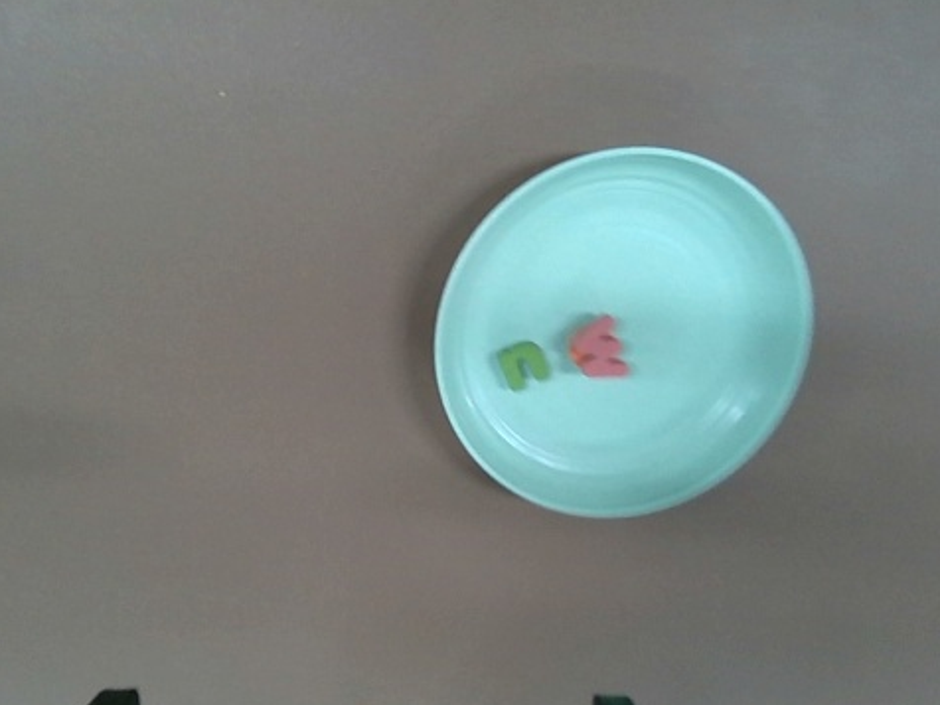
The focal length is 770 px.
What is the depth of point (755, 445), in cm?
42.5
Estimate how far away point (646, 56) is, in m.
0.37
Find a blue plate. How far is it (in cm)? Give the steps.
Position in the image: (652, 237)
Edge pixels: (437, 332), (810, 332)
Apparent size = 810 - 437 = 373 px
True size: about 19.7 cm
Distance from the camera = focal length * true size / apparent size = 770 * 19.7 / 373 = 40.7 cm
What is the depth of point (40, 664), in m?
0.49
